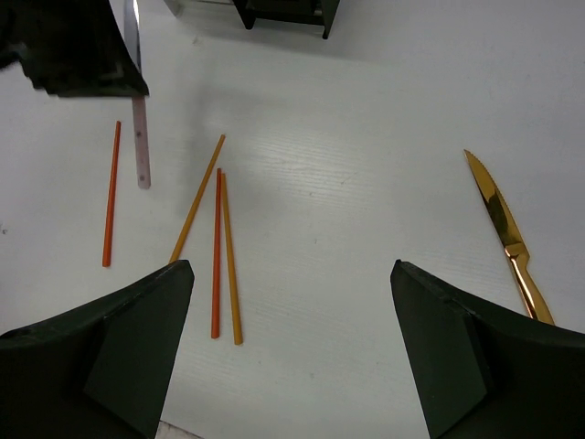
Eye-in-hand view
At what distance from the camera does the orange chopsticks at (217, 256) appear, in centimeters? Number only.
39.4
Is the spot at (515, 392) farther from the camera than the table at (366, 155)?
no
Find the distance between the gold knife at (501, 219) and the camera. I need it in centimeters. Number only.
33.9
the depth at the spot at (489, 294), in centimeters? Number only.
32.9
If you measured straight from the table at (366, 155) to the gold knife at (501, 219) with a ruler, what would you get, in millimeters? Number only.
144
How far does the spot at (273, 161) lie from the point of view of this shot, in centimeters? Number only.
40.5
